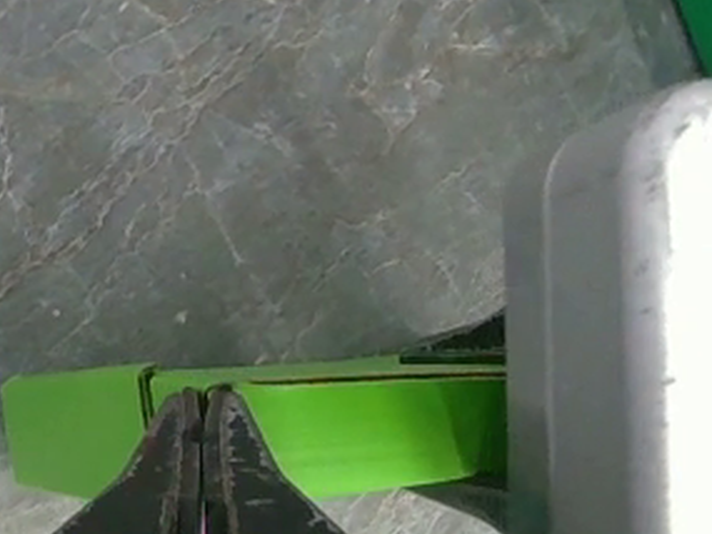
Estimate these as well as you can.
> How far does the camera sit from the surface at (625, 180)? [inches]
2.8 inches
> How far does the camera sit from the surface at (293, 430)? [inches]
6.8 inches
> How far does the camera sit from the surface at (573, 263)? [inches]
3.1 inches
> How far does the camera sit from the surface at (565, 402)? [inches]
3.2 inches
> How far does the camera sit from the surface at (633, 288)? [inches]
2.8 inches
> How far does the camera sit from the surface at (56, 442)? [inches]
8.2 inches
